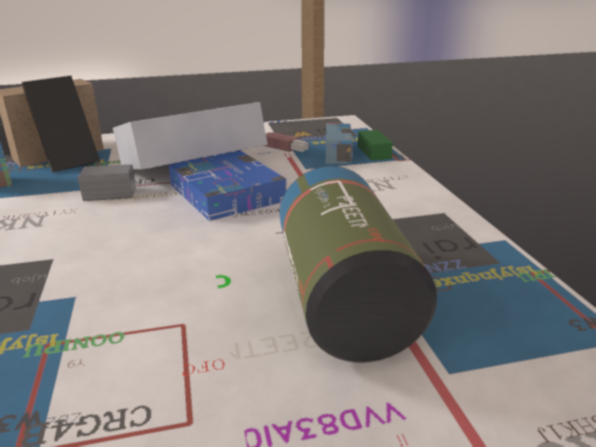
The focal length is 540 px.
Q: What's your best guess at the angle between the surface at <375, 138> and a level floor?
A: 0 deg.
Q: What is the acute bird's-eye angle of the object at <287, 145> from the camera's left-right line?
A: 36 deg.
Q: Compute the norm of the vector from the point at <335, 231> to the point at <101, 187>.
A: 27 cm.
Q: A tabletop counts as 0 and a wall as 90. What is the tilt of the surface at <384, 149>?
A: 90 deg.
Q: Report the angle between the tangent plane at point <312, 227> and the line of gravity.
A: 47 deg.
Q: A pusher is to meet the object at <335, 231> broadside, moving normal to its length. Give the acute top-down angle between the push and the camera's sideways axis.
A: 8 deg.
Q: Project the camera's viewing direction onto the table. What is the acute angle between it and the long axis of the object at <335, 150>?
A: 4 deg.
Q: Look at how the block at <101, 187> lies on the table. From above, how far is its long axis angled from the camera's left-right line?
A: 8 deg.
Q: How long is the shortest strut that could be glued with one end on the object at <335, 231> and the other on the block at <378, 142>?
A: 19 cm.
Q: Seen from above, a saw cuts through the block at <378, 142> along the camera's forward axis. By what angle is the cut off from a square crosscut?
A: 79 deg.
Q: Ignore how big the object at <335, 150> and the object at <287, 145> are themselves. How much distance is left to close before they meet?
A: 2 cm.
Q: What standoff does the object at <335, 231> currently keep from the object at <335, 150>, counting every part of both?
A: 17 cm.
